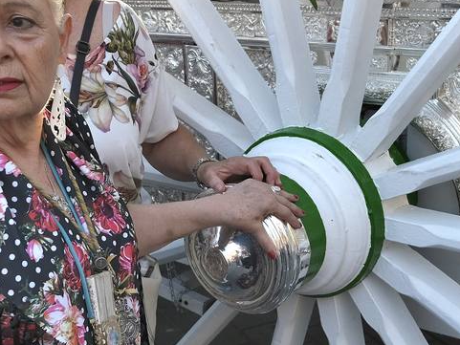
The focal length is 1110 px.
Guess how far the blue lanyard is from the lens.
A: 6.1 feet
B: 4.3 feet
Answer:
B
Estimate how far from the lens the surface at 380,283 is.
A: 4.1 feet
B: 5.8 feet
Answer:
B
Would you say the surface at 356,16 lies more than 10 feet from where the camera is?
A: No
B: Yes
Answer:
A
What's the depth of the surface at 405,225 in this frame?
A: 8.6 feet
B: 5.5 feet
C: 13.5 feet
Answer:
B
I need to know if the surface at 398,52 is closer than 2.4 feet to the camera.
A: No
B: Yes
Answer:
A
In the actual world, the surface at 356,16 is how far from the blue lanyard at pixel 68,237?
A: 1.9 feet
B: 3.8 feet
Answer:
A
Measure the surface at 380,283 to the surface at 398,52, straight line.
A: 2.2 feet
B: 3.9 feet
C: 1.2 feet
Answer:
C
